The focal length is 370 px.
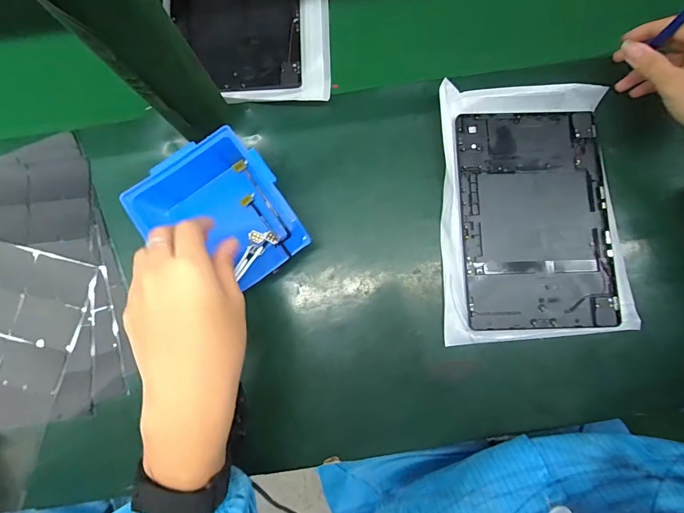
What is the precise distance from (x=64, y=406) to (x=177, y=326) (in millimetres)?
237

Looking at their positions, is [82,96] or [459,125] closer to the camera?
[459,125]

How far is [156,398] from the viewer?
0.842 feet

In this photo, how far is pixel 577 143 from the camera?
0.388 meters

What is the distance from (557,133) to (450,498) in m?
0.377

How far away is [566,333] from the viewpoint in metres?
0.361

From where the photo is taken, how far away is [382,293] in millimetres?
389

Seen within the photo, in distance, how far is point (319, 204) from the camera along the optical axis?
1.325 ft

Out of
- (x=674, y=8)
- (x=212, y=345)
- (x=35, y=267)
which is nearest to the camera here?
(x=212, y=345)

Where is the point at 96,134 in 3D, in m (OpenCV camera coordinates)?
(-0.271, -0.137, 0.423)

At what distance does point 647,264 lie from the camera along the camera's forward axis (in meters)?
0.372

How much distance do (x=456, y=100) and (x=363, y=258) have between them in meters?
0.206

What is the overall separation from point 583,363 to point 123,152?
21.38 inches

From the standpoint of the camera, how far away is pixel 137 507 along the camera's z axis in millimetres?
253

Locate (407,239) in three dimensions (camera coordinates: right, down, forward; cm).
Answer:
(7.2, -1.9, 39.4)

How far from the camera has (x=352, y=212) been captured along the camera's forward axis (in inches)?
15.74

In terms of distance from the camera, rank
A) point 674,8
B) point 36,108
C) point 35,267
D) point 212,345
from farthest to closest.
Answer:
point 36,108, point 35,267, point 674,8, point 212,345

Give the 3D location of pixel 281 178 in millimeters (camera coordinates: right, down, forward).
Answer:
(-65, -87, 407)

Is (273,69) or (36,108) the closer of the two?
(273,69)

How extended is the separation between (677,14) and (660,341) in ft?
1.033

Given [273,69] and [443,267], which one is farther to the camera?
[273,69]

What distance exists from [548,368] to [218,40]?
52.0 cm

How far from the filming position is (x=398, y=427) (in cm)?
36.6
